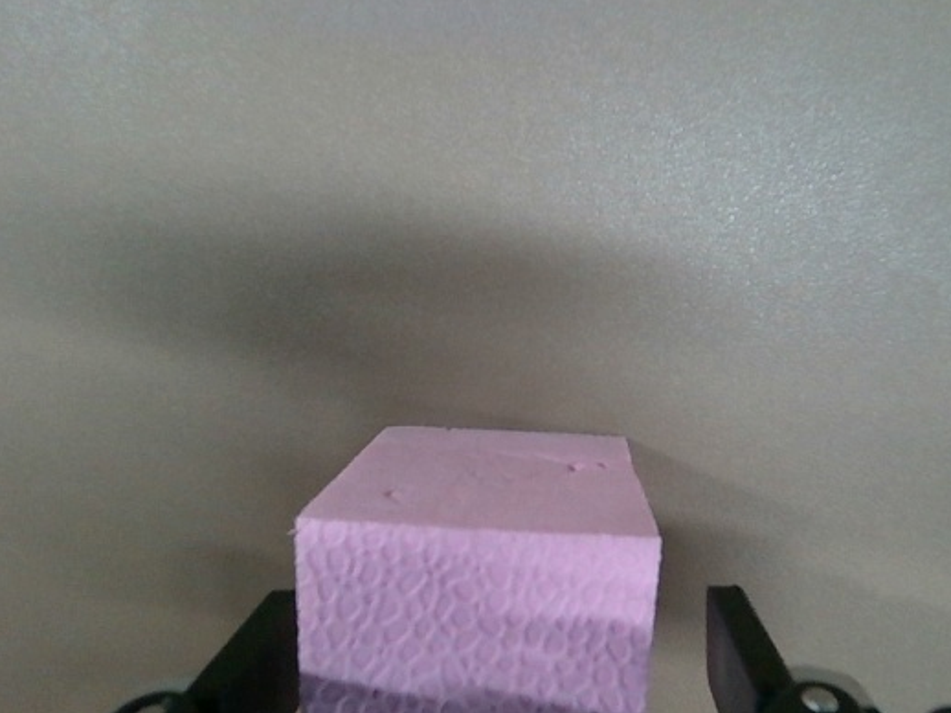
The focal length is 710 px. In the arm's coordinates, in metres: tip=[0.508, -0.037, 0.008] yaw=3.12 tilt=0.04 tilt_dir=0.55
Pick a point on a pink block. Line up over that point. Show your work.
Pink block: pixel (480, 563)
Where the gripper would land: (508, 599)
Offset right in the picture ≈ 0.000 m
Offset up in the picture ≈ 0.033 m
Picture right, in the arm's axes = (cos(yaw), sin(yaw)) = (cos(3.12), sin(3.12)) = (-1.000, 0.022)
Picture up, in the arm's axes = (-sin(yaw), cos(yaw)) = (-0.022, -1.000)
Move = offset right × picture right + offset up × picture up = 0.000 × (-1.000, 0.022) + 0.033 × (-0.022, -1.000) = (-0.001, -0.033) m
Goal = tip + move = (0.508, -0.037) + (-0.001, -0.033) = (0.507, -0.070) m
Length of the move = √((-0.001)² + (-0.033)²) = 0.033 m
Already lined up (within 0.02 m)? 0.033 ≥ 0.02, so no
